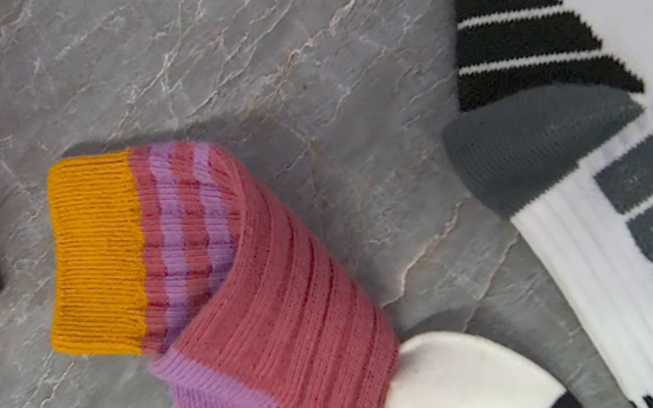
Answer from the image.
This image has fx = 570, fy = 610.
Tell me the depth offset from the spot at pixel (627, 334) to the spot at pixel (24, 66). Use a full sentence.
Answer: Seen from the camera, the spot at pixel (24, 66) lies further off than the spot at pixel (627, 334) by about 6.6 cm.
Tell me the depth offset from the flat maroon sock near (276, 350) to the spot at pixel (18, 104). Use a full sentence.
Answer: Seen from the camera, the spot at pixel (18, 104) lies further off than the flat maroon sock near (276, 350) by about 5.5 cm.
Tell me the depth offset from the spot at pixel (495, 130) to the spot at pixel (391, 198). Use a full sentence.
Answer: Seen from the camera, the spot at pixel (391, 198) lies further off than the spot at pixel (495, 130) by about 2.6 cm.
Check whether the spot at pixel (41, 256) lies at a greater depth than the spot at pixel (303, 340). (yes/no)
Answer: yes
